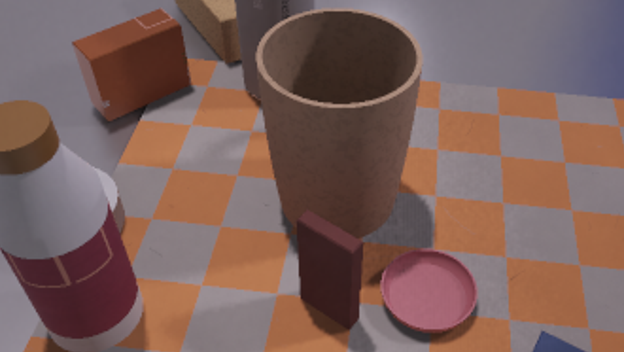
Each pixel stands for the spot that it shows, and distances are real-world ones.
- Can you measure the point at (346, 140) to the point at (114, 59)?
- 0.197 m.
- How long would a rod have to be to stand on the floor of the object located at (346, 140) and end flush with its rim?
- 0.103 m.
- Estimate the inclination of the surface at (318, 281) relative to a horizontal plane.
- 90°.
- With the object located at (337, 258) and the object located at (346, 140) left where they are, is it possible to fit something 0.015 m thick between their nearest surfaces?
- Yes.
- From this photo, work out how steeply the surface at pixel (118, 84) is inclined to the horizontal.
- 90°.
